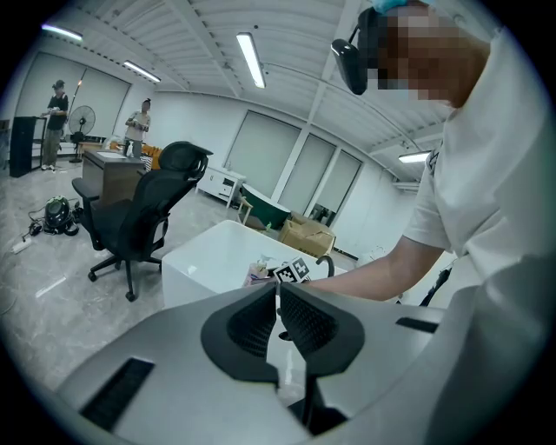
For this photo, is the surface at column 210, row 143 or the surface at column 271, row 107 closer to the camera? the surface at column 271, row 107
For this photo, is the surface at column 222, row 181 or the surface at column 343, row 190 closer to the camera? the surface at column 222, row 181
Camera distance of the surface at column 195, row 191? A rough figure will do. 10 ft
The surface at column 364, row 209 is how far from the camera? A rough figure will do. 11 ft
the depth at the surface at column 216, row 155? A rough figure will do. 10 ft
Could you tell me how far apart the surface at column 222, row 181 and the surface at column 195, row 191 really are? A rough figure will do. 3 ft
